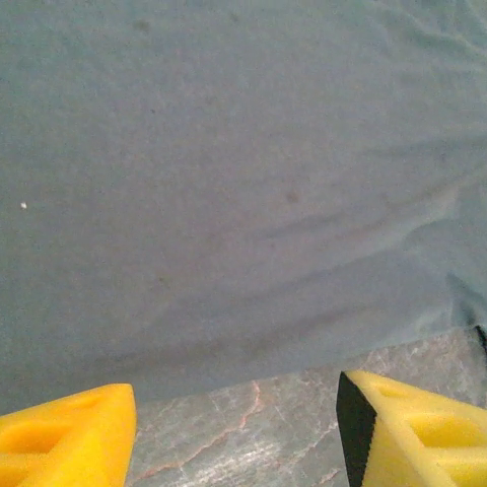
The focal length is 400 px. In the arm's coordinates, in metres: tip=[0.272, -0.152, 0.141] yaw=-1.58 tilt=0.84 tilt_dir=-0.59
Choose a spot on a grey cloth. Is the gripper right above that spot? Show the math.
Grey cloth: pixel (191, 195)
Going straight down, the gripper lands at: (106, 362)
Offset right in the picture ≈ 0.045 m
Offset up in the picture ≈ 0.096 m
Picture right, in the arm's axes = (cos(yaw), sin(yaw)) = (cos(-1.58), sin(-1.58)) = (-0.009, -1.000)
Picture up, in the arm's axes = (-sin(yaw), cos(yaw)) = (1.000, -0.009)
Move = offset right * picture right + offset up * picture up = 0.045 * (-0.009, -1.000) + 0.096 * (1.000, -0.009) = (0.096, -0.046) m
Goal = tip + move = (0.272, -0.152) + (0.096, -0.046) = (0.368, -0.198) m
Length of the move = sqrt(0.096^2 + (-0.046)^2) = 0.106 m
Lined up (within 0.02 m)? 0.106 >= 0.02, so no
